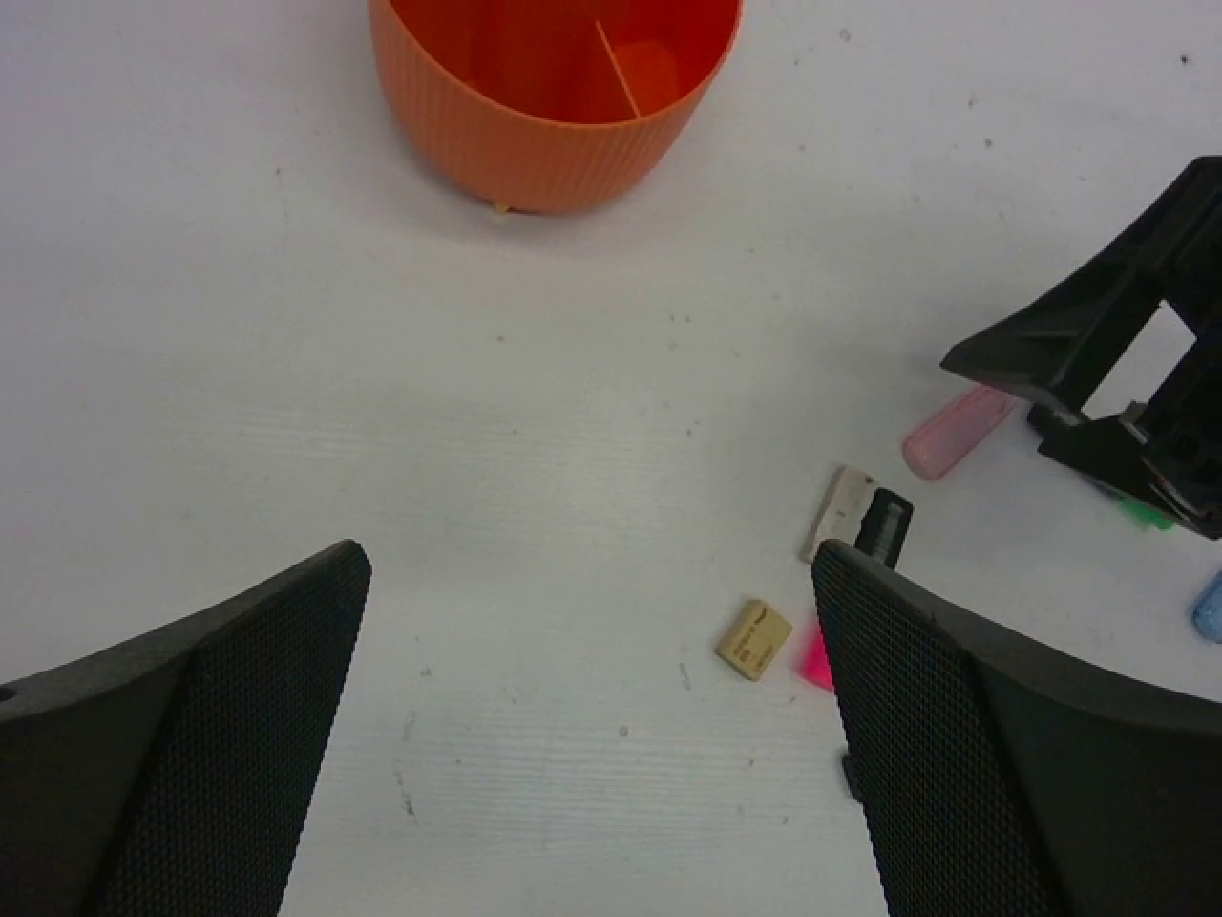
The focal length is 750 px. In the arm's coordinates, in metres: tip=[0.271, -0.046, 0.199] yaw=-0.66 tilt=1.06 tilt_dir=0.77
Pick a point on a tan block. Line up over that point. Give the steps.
Tan block: pixel (753, 637)
Going straight down, the gripper lands at: (491, 601)
Error right in the picture ≈ 0.121 m
Error up in the picture ≈ -0.016 m
Picture right, in the arm's axes = (cos(yaw), sin(yaw)) = (cos(-0.66), sin(-0.66)) = (0.790, -0.613)
Picture up, in the arm's axes = (-sin(yaw), cos(yaw)) = (0.613, 0.790)
Move = error right · picture right + error up · picture up = 0.121 · (0.790, -0.613) + (-0.016) · (0.613, 0.790) = (0.086, -0.087) m
Goal = tip + move = (0.271, -0.046) + (0.086, -0.087) = (0.357, -0.133) m
Distance to move = √(0.086² + (-0.087)²) = 0.122 m
Lined up to begin with (within 0.02 m)? 0.122 ≥ 0.02, so no
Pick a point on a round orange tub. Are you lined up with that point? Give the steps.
Round orange tub: pixel (554, 98)
Going straight down, the gripper lands at: (491, 601)
Error right in the picture ≈ 0.014 m
Error up in the picture ≈ 0.213 m
Picture right, in the arm's axes = (cos(yaw), sin(yaw)) = (cos(-0.66), sin(-0.66)) = (0.790, -0.613)
Picture up, in the arm's axes = (-sin(yaw), cos(yaw)) = (0.613, 0.790)
Move = error right · picture right + error up · picture up = 0.014 · (0.790, -0.613) + 0.213 · (0.613, 0.790) = (0.142, 0.160) m
Goal = tip + move = (0.271, -0.046) + (0.142, 0.160) = (0.413, 0.114) m
Distance to move = √(0.142² + 0.160²) = 0.214 m
Lined up (within 0.02 m)? 0.214 ≥ 0.02, so no
